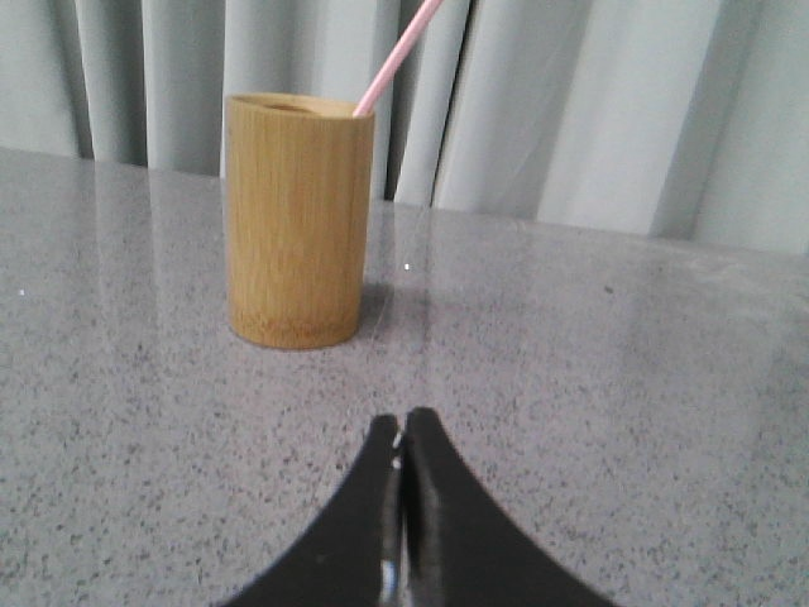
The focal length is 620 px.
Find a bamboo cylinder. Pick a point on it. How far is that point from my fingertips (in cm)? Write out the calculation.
Where the fingertips would meet: pixel (416, 459), depth ~ 11.7 cm
Bamboo cylinder: pixel (298, 152), depth ~ 30.4 cm
Forward = object depth - fingertip depth = 30.4 - 11.7 = 18.7 cm
Right of the fingertips ~ -5.2 cm
Down from the fingertips ~ -9.8 cm
Distance = sqrt(forward**2 + right**2 + down**2) = sqrt(18.7**2 + (-5.2)**2 + (-9.8)**2) = 21.7 cm
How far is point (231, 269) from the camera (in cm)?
34.9
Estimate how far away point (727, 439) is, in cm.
31.4
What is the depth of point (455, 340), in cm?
38.3
